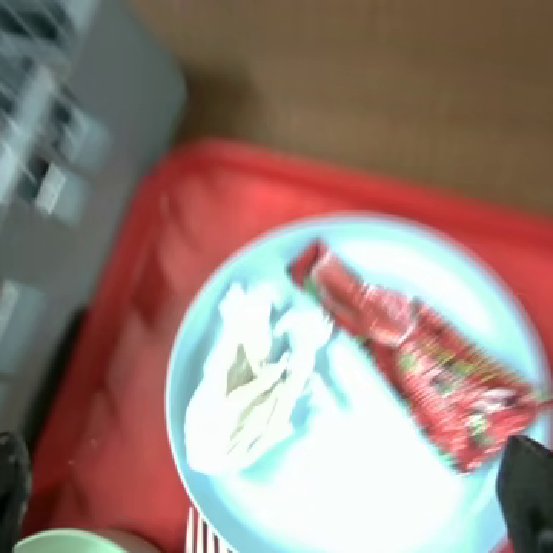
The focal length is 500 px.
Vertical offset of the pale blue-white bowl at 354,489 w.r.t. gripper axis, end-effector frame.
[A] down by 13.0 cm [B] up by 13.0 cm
A
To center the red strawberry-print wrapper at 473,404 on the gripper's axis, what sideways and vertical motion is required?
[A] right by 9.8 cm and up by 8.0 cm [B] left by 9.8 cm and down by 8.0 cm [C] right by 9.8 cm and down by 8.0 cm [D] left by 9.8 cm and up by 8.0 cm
C
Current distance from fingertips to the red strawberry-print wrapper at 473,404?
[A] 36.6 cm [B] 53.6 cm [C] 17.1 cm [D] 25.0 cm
C
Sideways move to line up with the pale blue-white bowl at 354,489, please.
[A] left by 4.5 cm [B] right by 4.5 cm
B
